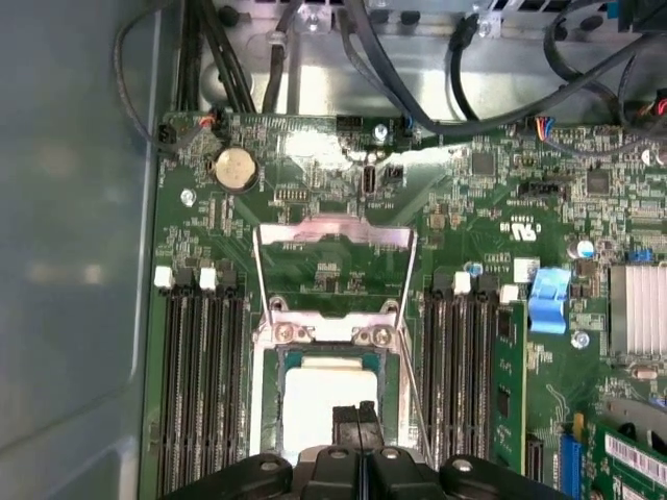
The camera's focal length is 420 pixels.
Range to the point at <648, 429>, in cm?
15.2 cm
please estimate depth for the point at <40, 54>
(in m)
0.124 m
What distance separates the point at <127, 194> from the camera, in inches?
7.2 in
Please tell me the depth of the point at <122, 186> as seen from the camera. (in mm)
177 mm
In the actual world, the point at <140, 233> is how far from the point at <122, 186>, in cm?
2.6 cm
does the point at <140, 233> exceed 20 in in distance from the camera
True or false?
False
